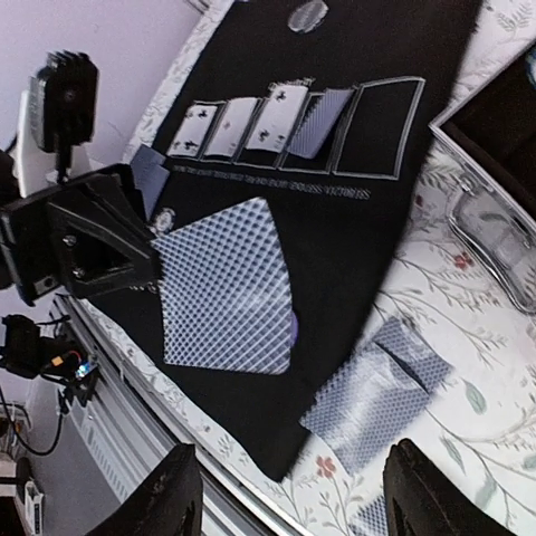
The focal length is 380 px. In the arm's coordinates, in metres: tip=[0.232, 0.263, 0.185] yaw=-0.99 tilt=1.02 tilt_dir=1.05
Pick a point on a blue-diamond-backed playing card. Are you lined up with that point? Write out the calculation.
Blue-diamond-backed playing card: at (225, 287)
Going straight down, the gripper lands at: (451, 427)
Error right in the image ≈ -0.033 m
Error up in the image ≈ 0.060 m
Image right, in the arm's axes = (cos(yaw), sin(yaw)) = (cos(-0.99), sin(-0.99)) = (0.549, -0.836)
Image up, in the arm's axes = (-sin(yaw), cos(yaw)) = (0.836, 0.549)
Move = error right · image right + error up · image up = -0.033 · (0.549, -0.836) + 0.060 · (0.836, 0.549) = (0.032, 0.061) m
Goal = tip + move = (0.232, 0.263) + (0.032, 0.061) = (0.264, 0.324) m
Distance to move = √(0.032² + 0.061²) = 0.069 m
Lined up (within 0.02 m)? 0.069 ≥ 0.02, so no
